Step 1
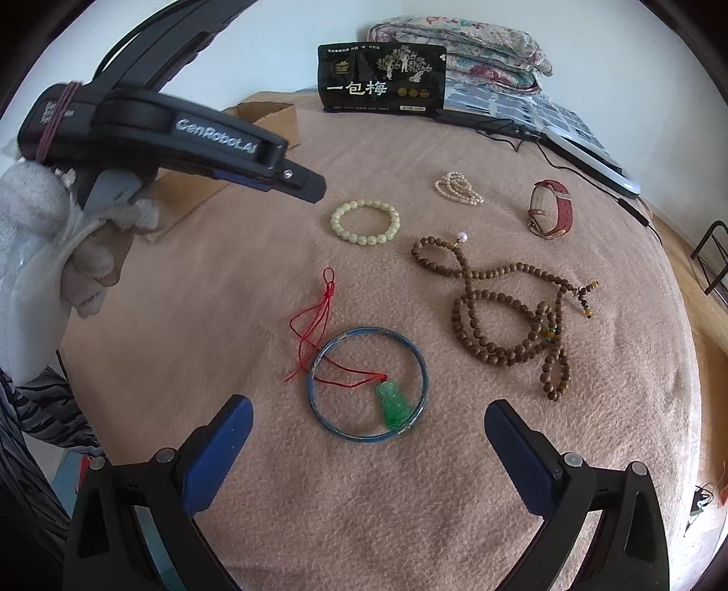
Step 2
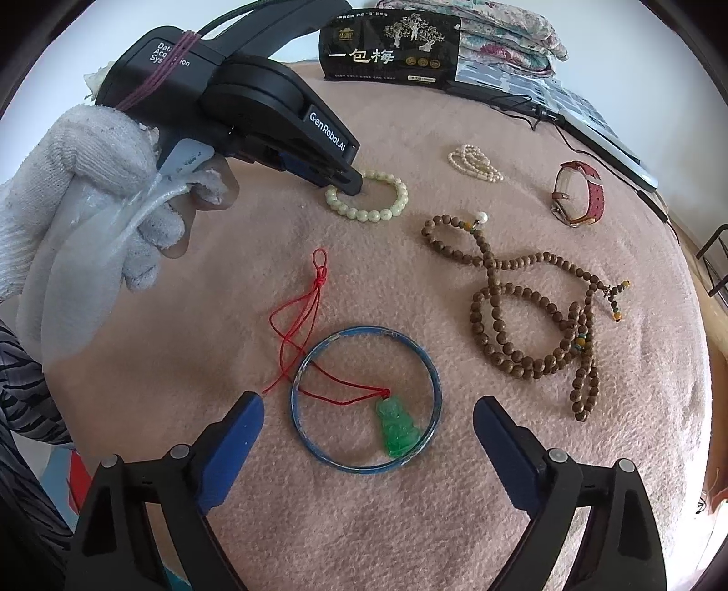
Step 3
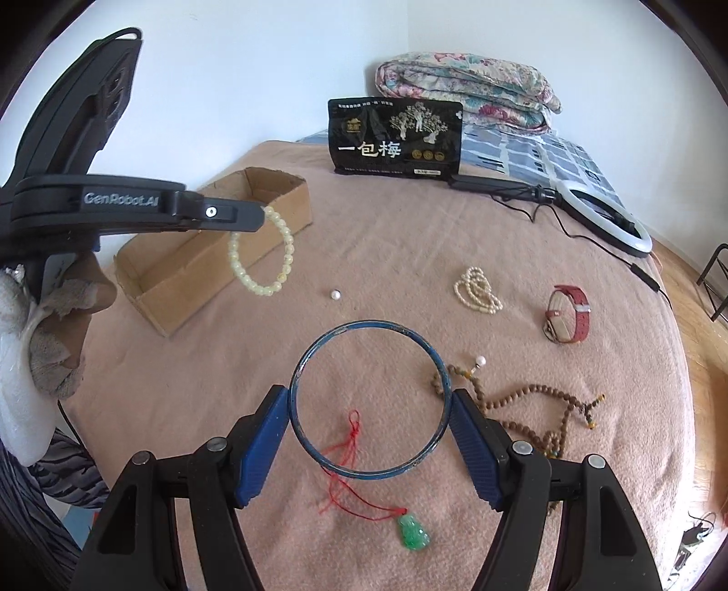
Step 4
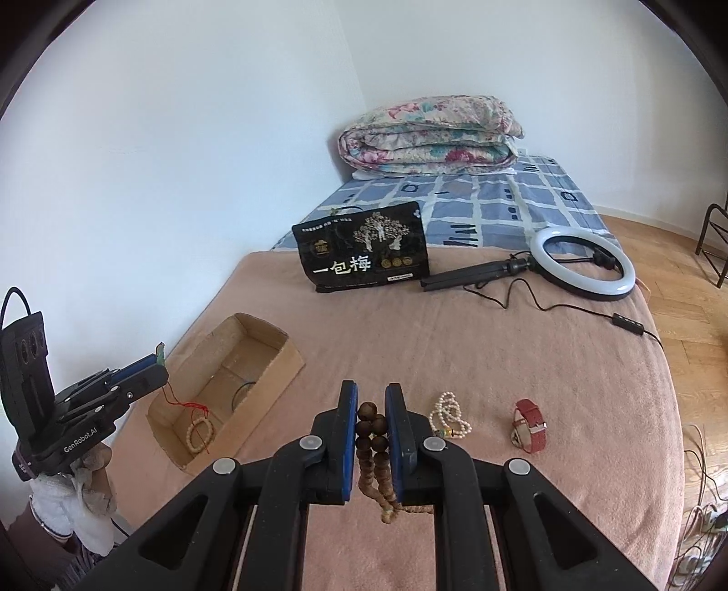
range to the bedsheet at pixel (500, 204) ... 72.3 centimeters
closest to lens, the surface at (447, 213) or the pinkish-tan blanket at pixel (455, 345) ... The pinkish-tan blanket at pixel (455, 345)
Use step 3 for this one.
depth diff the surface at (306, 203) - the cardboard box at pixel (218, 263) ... 7.2 centimeters
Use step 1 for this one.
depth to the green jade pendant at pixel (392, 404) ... 14.9 centimeters
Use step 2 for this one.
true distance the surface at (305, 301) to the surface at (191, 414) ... 8.8 centimeters
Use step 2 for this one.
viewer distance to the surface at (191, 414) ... 11.8 centimeters
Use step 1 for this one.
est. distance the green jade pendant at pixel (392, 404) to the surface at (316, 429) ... 4.5 centimeters
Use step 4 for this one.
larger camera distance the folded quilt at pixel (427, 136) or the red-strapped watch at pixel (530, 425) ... The folded quilt
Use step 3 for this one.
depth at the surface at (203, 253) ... 24.0 centimeters
